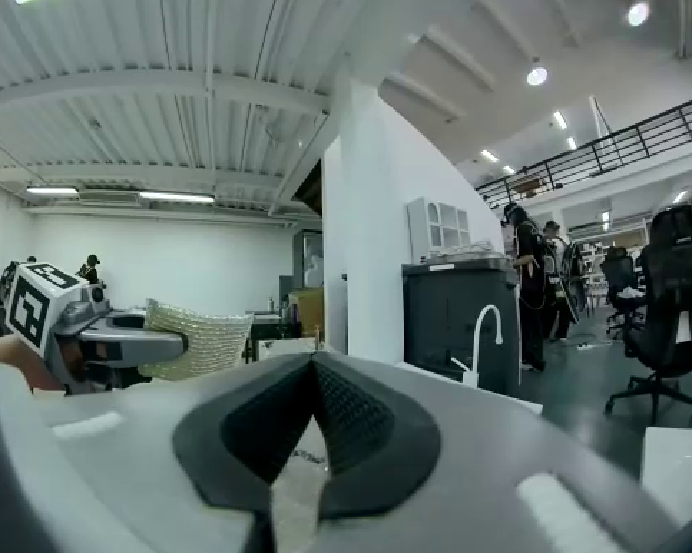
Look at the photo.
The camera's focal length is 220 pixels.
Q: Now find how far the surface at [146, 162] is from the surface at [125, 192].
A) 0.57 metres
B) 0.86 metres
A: B
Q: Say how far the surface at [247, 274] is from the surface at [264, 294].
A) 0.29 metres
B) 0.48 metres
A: B
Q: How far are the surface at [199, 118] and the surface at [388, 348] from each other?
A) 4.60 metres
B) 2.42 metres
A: B
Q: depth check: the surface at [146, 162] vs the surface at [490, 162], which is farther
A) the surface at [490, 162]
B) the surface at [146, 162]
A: A
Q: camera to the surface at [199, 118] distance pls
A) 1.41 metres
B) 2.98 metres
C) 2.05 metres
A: A
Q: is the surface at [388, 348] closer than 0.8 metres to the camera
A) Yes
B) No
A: B
